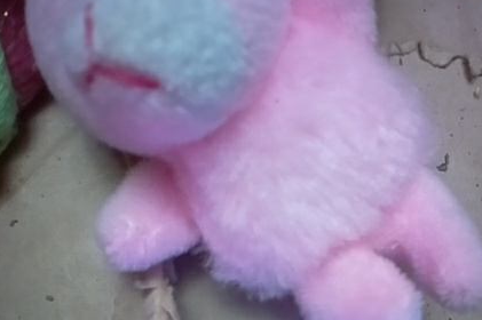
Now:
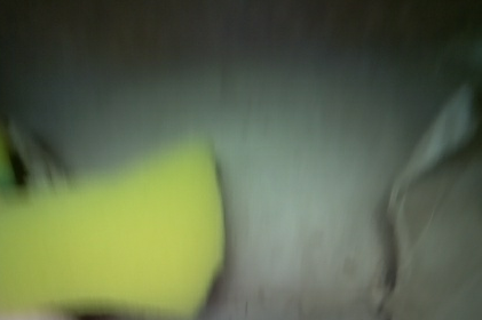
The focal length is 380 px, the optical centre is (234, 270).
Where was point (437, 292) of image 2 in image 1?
out of view
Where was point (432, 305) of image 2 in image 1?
out of view
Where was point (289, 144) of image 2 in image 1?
out of view
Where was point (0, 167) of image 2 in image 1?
out of view
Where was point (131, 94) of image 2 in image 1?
out of view
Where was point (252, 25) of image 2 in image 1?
out of view
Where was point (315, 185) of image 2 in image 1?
out of view
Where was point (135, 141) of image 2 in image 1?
out of view
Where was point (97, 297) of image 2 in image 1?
moved
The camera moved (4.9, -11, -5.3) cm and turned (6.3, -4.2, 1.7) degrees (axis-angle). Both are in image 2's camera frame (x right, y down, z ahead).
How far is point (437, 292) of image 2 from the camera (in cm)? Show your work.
Match in image 1: out of view, so can't triangulate
Estimated depth ≈ 11.0 cm
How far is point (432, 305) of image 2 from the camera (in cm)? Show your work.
Match in image 1: out of view, so can't triangulate
Estimated depth ≈ 11.1 cm
